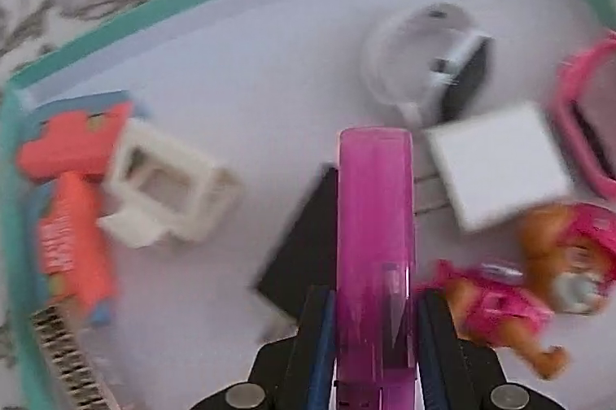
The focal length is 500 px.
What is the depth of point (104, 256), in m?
0.198
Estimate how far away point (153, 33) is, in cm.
23.2
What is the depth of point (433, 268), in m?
0.192
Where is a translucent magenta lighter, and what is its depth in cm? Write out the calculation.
Pixel: (377, 204)
Endpoints: (337, 283), (410, 283)
Span in the image = 410 − 337 = 73 px
Real span ≈ 1.8 cm
Distance from the camera = focal length × real span / span in the image = 500 × 1.8 / 73 = 12.3 cm
